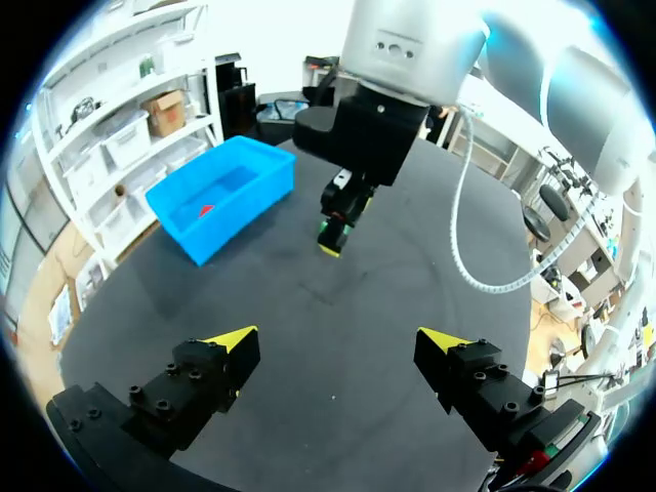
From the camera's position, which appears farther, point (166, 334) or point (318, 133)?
point (166, 334)

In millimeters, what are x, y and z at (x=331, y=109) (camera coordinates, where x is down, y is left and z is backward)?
(-149, 6, -193)

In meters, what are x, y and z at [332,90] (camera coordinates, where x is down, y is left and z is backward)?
(-1.814, 0.053, -1.960)

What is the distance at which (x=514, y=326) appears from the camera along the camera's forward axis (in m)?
0.266

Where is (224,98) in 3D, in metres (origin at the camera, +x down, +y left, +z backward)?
(-1.083, 0.799, -1.102)

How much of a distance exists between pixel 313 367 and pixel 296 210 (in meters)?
0.245

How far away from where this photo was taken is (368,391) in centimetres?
20.5

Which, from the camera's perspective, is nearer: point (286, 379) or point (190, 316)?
point (286, 379)

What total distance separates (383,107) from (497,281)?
36.5cm

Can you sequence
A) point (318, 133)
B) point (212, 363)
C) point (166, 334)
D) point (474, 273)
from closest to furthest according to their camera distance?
point (212, 363)
point (318, 133)
point (166, 334)
point (474, 273)

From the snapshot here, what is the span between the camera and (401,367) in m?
0.225

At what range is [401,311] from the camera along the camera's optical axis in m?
0.270

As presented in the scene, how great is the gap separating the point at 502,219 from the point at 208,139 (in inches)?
73.11

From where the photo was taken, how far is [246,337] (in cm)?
9.1

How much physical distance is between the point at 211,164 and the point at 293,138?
275mm

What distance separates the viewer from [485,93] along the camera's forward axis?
4.968ft

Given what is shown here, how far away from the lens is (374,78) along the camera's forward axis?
10.4cm

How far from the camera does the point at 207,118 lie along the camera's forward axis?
1011mm

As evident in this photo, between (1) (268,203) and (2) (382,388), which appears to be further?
(1) (268,203)

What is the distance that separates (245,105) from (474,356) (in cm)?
187.2

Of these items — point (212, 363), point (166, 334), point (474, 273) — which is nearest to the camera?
point (212, 363)

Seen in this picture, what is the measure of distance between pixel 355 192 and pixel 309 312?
0.153 m

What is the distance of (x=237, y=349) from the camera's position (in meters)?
0.081
